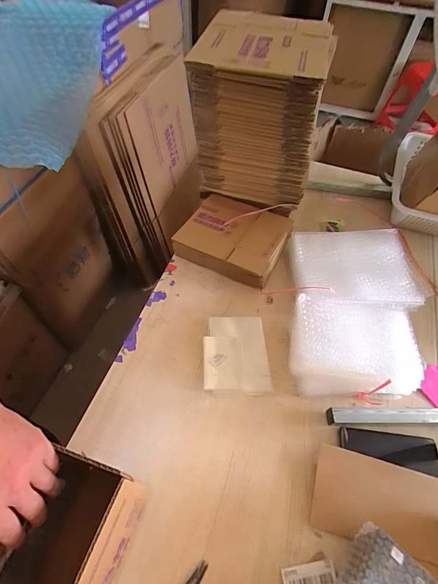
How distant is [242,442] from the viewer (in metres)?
0.554

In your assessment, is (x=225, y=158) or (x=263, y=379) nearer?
(x=263, y=379)

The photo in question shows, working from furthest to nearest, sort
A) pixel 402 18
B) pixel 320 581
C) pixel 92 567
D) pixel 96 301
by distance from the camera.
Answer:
pixel 402 18 → pixel 96 301 → pixel 320 581 → pixel 92 567

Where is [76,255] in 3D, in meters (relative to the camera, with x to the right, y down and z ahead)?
(-0.537, -0.140, 1.223)

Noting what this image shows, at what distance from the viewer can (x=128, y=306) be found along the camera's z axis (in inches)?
64.70

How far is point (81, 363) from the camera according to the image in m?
1.405

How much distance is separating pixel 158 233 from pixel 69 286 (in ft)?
1.476

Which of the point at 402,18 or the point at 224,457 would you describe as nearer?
the point at 224,457

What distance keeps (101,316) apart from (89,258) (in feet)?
1.232

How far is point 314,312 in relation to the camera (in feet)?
1.969

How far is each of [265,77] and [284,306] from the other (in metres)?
0.437

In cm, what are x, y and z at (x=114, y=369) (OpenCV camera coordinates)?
(-19.8, 14.7, 61.9)

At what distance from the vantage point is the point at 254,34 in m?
0.655

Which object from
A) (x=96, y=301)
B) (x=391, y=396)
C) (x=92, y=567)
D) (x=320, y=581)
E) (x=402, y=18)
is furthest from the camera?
(x=402, y=18)

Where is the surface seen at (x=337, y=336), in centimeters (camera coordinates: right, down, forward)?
(20.7, 7.8, 57.2)

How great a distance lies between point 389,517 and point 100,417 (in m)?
0.487

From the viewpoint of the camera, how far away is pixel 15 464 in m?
0.317

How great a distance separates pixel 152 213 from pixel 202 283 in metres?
0.781

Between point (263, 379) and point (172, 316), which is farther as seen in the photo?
point (172, 316)

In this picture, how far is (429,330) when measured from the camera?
2.288 feet

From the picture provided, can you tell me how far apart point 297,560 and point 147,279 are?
1.279 metres

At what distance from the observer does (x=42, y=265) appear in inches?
43.06

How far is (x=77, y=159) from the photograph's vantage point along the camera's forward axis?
1.040 meters
